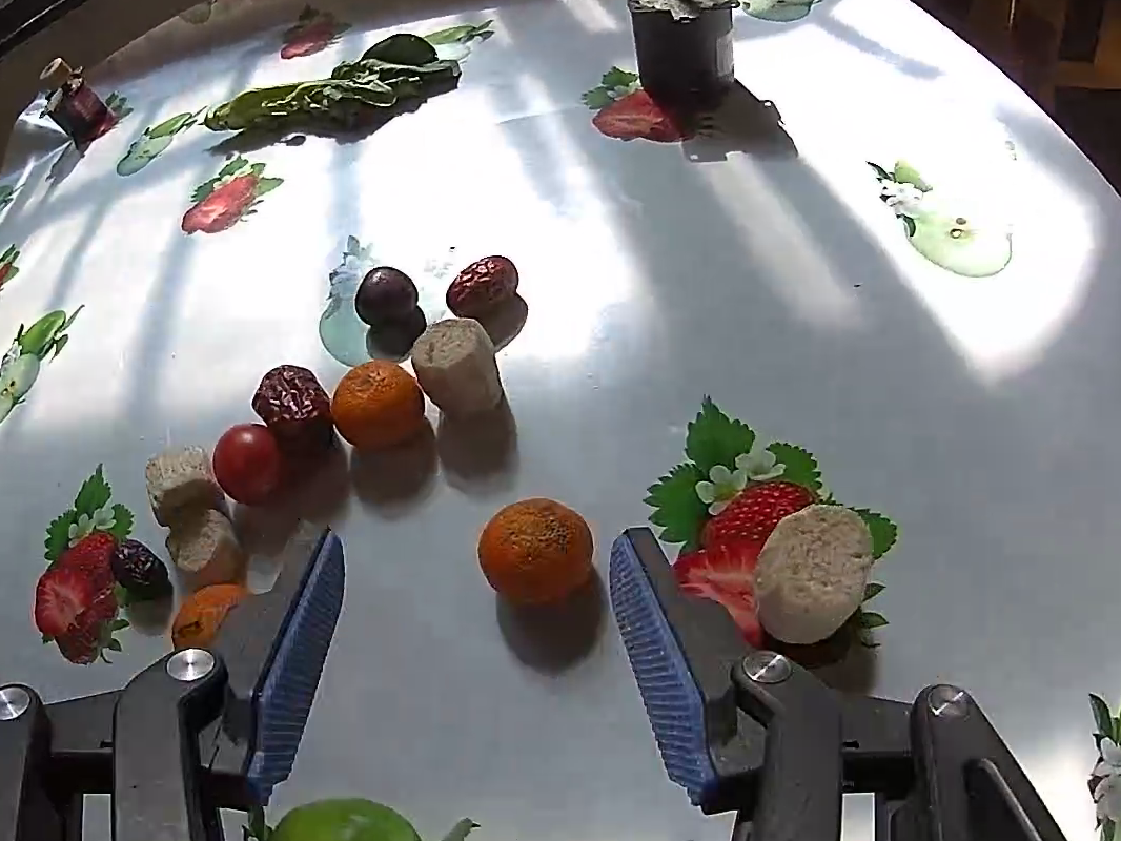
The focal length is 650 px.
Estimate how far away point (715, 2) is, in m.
0.294
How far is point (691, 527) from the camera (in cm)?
18.7
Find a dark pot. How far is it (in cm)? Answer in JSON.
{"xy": [681, 36], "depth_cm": 29.7}
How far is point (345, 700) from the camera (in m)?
0.180
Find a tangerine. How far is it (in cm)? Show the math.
Position in the image: (537, 551)
Opposite edges: (482, 573), (591, 533)
Apparent span = sqrt((591 - 482)^2 + (573 - 533)^2) = 116 px
Real span ≈ 3.2 cm
Depth = focal length * real span / apparent span = 650 * 3.2 / 116 = 17.9 cm
